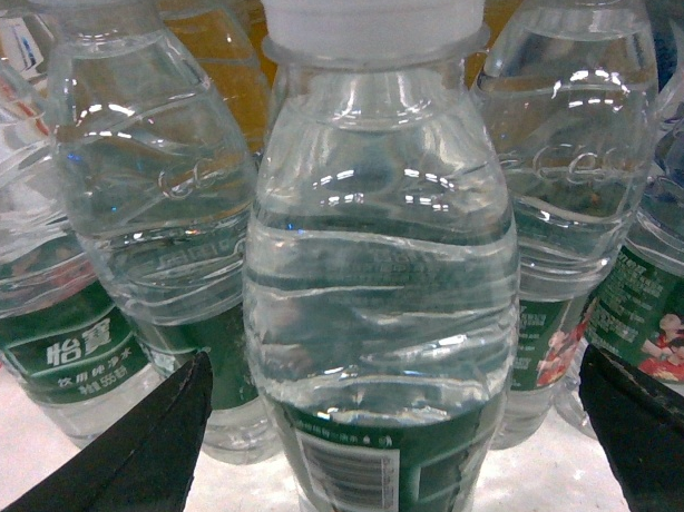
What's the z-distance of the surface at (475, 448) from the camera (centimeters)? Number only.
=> 9.2
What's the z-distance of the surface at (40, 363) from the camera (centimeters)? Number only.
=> 17.3
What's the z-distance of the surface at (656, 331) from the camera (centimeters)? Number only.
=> 16.6
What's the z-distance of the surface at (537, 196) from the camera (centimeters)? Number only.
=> 13.4
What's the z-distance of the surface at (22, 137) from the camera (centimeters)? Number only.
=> 13.9
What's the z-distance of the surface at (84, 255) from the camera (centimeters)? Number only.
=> 16.1
